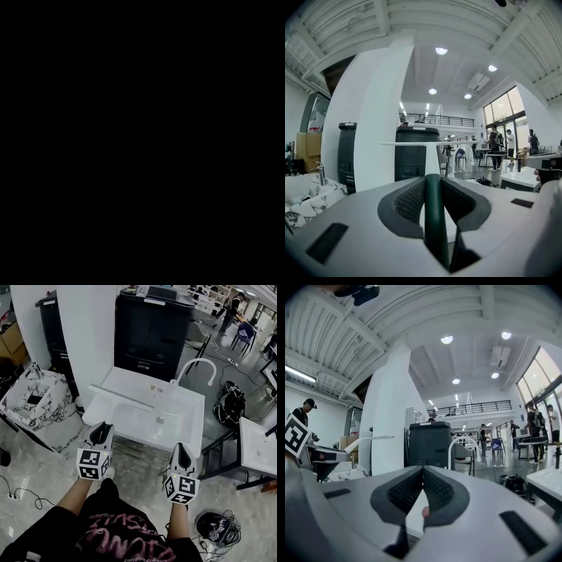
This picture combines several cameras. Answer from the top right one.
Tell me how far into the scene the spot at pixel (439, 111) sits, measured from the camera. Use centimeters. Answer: The camera sees the spot at pixel (439, 111) at a depth of 626.3 cm.
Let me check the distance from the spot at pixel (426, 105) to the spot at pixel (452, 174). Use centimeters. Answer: In the real scene, the spot at pixel (426, 105) and the spot at pixel (452, 174) are separated by 626.5 cm, point to point.
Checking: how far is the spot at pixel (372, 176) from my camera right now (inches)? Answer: The depth of the spot at pixel (372, 176) is 17.3 in.
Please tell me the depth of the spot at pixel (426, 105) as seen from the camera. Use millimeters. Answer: Relative to the camera, the spot at pixel (426, 105) sits at a depth of 6121 mm.
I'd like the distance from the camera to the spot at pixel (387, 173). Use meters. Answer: From where the picture was taken, the spot at pixel (387, 173) is about 0.529 m away.
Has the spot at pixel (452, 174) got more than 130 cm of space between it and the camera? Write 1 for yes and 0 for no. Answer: 0
